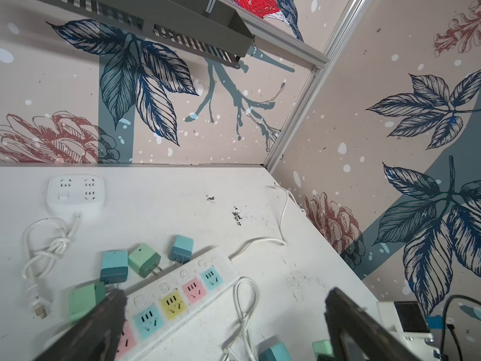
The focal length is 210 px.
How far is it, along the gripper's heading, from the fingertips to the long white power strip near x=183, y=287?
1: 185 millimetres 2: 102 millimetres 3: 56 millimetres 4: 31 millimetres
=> 1: 185 millimetres
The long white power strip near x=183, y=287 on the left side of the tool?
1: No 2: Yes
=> 2: Yes
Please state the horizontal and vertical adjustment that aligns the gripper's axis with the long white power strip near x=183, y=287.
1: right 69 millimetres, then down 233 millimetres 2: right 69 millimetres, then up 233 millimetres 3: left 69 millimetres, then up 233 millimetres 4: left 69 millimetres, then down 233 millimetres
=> 4: left 69 millimetres, then down 233 millimetres
